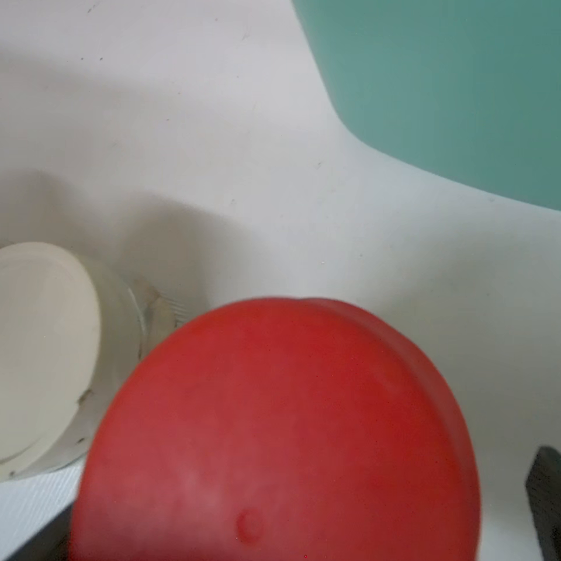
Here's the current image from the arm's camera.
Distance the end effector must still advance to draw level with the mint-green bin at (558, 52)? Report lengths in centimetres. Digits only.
4.9
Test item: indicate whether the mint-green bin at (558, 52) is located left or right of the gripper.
right
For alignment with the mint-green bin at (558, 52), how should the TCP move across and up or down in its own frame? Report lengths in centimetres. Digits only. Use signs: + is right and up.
[5.6, 8.5]
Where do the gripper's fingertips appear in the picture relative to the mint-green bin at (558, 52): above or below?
below
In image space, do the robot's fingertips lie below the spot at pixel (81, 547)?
no
